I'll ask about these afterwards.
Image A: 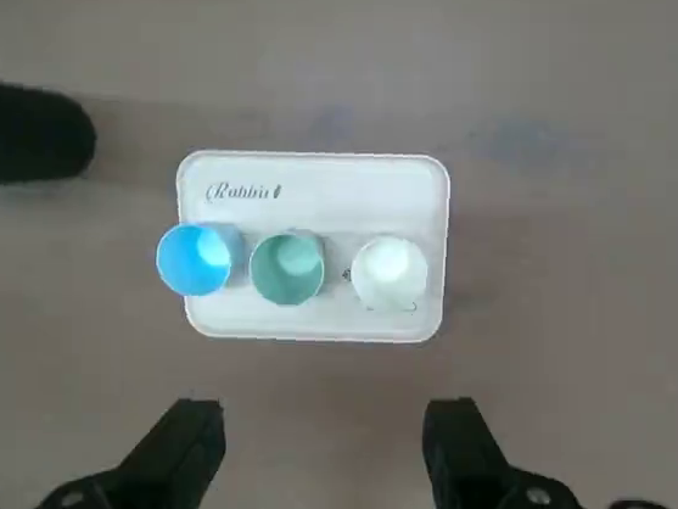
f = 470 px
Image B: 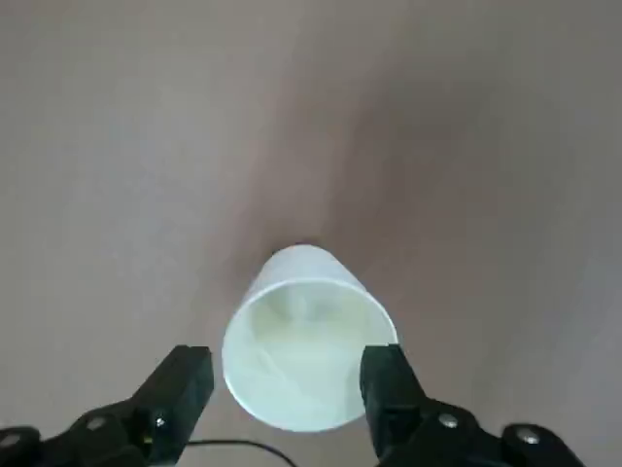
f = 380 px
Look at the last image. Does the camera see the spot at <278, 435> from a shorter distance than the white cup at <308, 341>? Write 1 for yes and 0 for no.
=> 0
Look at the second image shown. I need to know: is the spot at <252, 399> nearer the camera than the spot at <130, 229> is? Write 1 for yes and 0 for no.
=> 1
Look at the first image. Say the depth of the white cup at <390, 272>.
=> 55.6cm or so.
